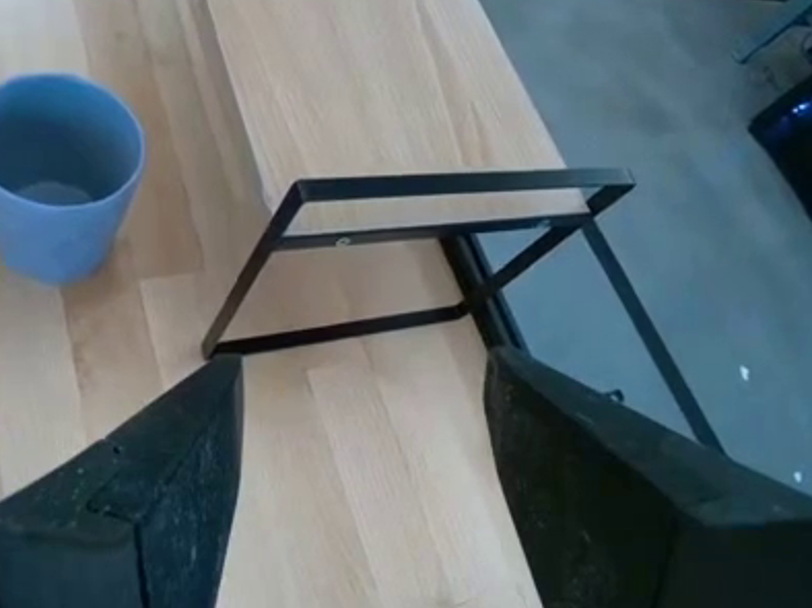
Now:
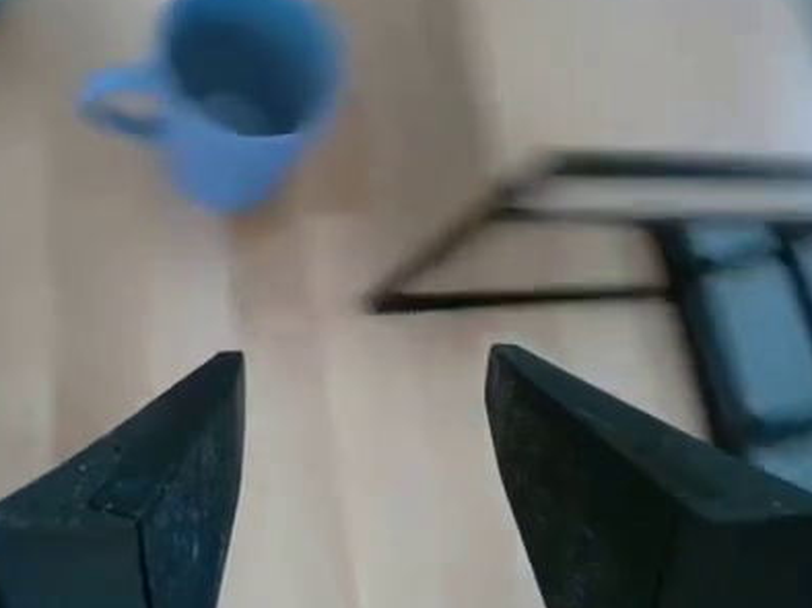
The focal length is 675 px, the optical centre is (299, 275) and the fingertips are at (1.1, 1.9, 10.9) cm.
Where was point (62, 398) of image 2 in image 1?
out of view
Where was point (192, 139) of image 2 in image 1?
[13, 216]
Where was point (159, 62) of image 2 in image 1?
out of view
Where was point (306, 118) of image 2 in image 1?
[118, 190]
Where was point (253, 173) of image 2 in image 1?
[73, 241]
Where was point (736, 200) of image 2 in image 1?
[479, 211]
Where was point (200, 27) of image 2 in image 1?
[12, 123]
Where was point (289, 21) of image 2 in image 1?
[90, 111]
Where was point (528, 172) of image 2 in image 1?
[287, 200]
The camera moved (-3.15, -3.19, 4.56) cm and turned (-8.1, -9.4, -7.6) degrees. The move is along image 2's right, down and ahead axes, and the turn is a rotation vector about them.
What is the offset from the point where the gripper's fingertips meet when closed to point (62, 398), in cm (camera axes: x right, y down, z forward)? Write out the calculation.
In image 1: out of view, so can't triangulate
Depth by eye ~ 32.7 cm
Right of the camera = (x - centre x) * depth / focal length = (62 - 299) * 32.7 / 675 = -11.5 cm
Down from the camera = (y - centre y) * depth / focal length = (398 - 275) * 32.7 / 675 = 6.0 cm
Offset = (right, down, depth) - fingertips = (-11.5, 6.0, 32.7) - (1.1, 1.9, 10.9) = (-12.6, 4.1, 21.8) cm
If I closed now, would that point be between the fingertips? no
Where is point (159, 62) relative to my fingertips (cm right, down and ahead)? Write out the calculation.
In image 1: out of view, so can't triangulate
Depth by eye ~ 28.7 cm
Right of the camera = (x - centre x) * depth / focal length = (159 - 299) * 28.7 / 675 = -6.0 cm
Down from the camera = (y - centre y) * depth / focal length = (62 - 275) * 28.7 / 675 = -9.1 cm
Offset = (right, down, depth) - fingertips = (-6.0, -9.1, 28.7) - (1.1, 1.9, 10.9) = (-7.1, -11.0, 17.8) cm
If I closed now, would that point be between the fingertips? no
